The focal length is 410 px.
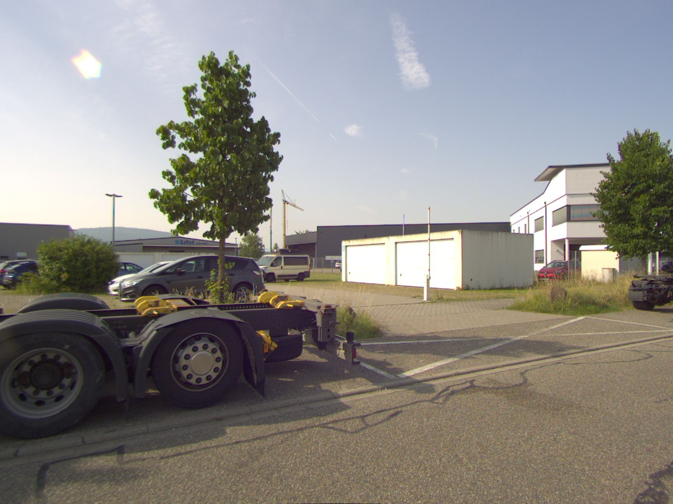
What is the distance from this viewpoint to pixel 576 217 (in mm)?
39670

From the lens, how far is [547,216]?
46148 millimetres

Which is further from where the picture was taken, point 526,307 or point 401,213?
point 401,213

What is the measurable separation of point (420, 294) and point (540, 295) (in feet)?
14.0

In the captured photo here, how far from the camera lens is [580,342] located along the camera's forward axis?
792 cm

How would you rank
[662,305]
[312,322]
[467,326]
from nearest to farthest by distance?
[312,322], [467,326], [662,305]

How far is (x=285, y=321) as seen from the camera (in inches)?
220

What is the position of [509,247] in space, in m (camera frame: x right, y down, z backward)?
(9.82, -0.23, -23.41)

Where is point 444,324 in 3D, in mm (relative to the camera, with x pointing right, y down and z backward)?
(2534, 1628, -9657)

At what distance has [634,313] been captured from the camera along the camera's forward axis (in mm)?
11725

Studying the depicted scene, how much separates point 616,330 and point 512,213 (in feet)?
205

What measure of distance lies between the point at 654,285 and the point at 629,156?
6.14 meters

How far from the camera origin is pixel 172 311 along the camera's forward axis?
4.98 m

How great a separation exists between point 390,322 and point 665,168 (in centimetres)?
1256

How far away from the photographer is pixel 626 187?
1569 cm

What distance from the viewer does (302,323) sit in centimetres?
565

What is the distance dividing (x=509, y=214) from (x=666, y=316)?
205 ft

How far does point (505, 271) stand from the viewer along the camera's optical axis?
2316 cm

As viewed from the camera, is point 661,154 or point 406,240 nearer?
point 661,154

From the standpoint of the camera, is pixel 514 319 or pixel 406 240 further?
pixel 406 240

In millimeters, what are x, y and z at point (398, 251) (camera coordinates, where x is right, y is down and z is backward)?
(3863, -30, -25782)

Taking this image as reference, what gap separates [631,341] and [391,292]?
10333 millimetres

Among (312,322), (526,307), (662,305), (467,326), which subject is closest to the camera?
(312,322)
